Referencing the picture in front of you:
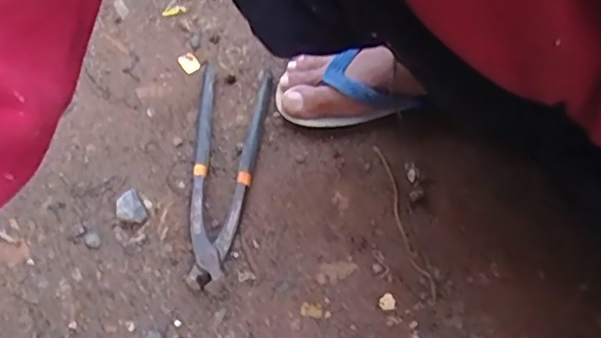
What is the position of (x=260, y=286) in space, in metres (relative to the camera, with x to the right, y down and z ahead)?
(-0.034, 0.100, 0.520)

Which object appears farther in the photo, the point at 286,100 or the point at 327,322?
the point at 286,100

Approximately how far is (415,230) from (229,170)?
17.7cm

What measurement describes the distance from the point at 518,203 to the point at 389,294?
0.138m

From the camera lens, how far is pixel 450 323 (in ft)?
1.627

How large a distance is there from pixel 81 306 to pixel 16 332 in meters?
0.055

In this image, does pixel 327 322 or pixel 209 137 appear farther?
pixel 209 137

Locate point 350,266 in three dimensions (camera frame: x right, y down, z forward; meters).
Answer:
(0.043, 0.083, 0.524)

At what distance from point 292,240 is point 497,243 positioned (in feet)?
0.574

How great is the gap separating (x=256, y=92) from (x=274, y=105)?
0.026 meters

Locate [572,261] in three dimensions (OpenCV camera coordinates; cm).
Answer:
(22.6, 7.7, 51.0)

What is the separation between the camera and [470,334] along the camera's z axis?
0.495 meters

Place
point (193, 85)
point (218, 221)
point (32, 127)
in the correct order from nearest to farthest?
point (32, 127)
point (218, 221)
point (193, 85)

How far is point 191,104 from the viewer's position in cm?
59.8

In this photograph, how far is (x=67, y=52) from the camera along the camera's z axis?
0.272m

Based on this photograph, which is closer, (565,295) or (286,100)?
(565,295)

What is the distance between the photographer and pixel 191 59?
0.621 m

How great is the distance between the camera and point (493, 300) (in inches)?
19.90

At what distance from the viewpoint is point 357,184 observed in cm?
55.7

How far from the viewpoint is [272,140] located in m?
0.577

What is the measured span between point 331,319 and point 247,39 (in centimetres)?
29.4

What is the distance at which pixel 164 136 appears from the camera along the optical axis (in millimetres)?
586

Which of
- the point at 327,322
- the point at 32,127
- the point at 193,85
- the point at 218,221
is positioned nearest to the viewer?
the point at 32,127
